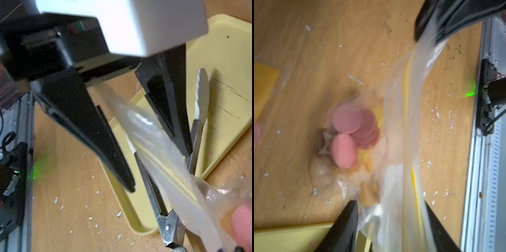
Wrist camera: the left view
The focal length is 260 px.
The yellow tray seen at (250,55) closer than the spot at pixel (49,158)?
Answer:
Yep.
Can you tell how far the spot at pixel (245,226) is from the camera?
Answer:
20.0 cm.
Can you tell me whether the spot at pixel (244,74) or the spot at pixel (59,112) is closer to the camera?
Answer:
The spot at pixel (59,112).
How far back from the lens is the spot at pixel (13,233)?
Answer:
52.5 cm.
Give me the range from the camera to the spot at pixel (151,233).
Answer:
30.8 cm.
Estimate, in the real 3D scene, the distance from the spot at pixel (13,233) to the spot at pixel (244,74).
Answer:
44.5 cm.
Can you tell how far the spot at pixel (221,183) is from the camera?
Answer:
27.7 cm.
